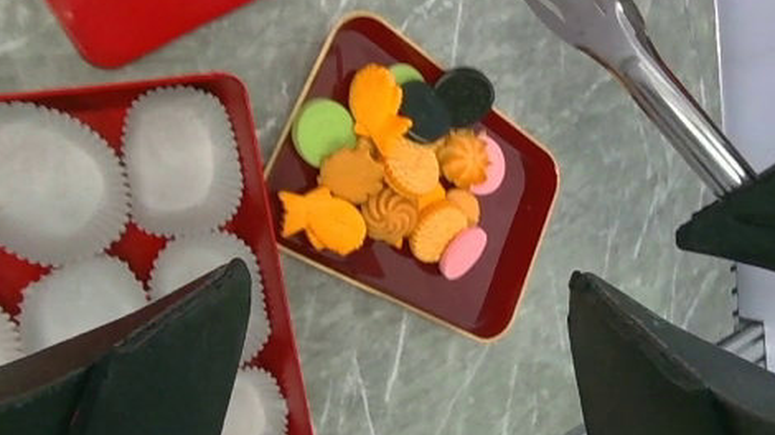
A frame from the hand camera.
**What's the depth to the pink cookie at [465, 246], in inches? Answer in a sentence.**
The distance from the camera to the pink cookie at [465, 246] is 18.8 in.

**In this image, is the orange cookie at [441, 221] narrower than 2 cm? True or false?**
false

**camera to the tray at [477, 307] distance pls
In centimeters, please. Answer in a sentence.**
The tray at [477, 307] sits 51.8 cm from the camera.

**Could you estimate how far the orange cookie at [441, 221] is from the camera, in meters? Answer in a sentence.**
Relative to the camera, the orange cookie at [441, 221] sits at a depth of 0.457 m.

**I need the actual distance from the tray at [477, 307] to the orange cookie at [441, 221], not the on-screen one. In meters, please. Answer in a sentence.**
As the crow flies, the tray at [477, 307] to the orange cookie at [441, 221] is 0.098 m.

